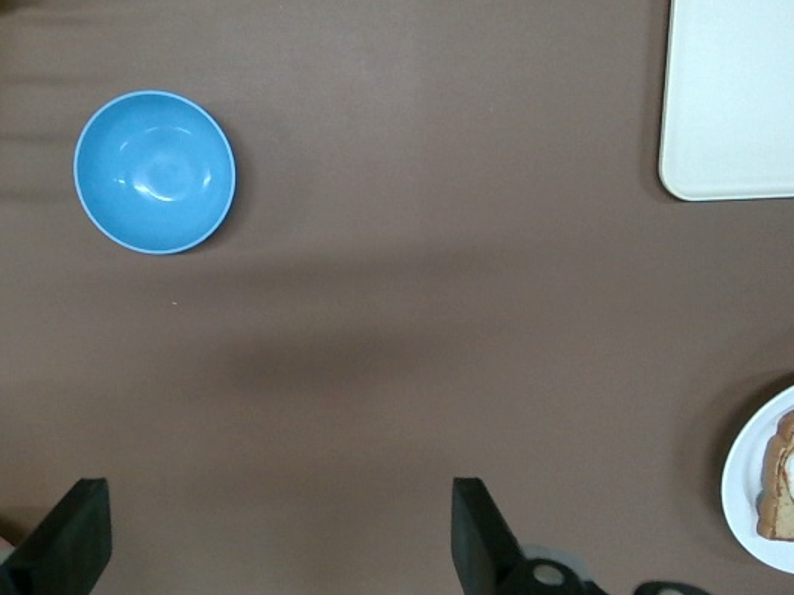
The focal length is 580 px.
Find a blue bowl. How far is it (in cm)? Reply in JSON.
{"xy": [153, 156], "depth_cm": 51.4}
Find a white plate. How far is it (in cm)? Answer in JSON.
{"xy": [742, 489], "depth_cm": 58.6}
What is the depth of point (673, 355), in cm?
57.1
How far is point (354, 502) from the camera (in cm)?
59.9
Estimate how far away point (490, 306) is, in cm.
55.8
